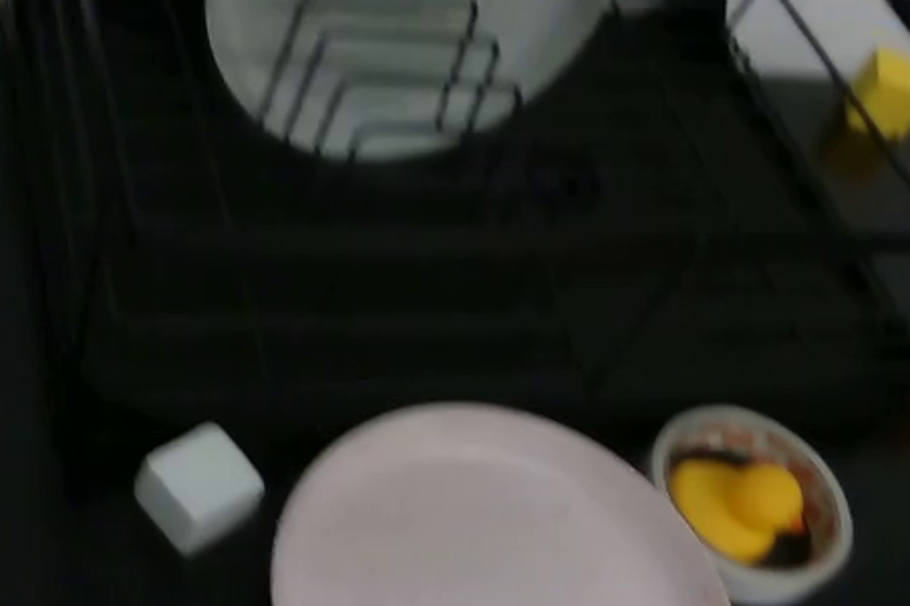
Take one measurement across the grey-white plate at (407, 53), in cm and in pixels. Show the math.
True size: about 16.6 cm
Edge pixels: (216, 66), (568, 66)
Size in pixels = 568 - 216 = 352 px
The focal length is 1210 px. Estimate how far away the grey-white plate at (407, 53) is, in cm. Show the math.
Depth = focal length * true size / size in pixels = 1210 * 16.6 / 352 = 57.1 cm
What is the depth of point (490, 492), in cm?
51.7
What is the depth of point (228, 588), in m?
0.47
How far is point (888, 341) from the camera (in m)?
0.62
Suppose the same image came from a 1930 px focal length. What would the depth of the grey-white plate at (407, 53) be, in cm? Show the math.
Depth = focal length * true size / size in pixels = 1930 * 16.6 / 352 = 91.0 cm
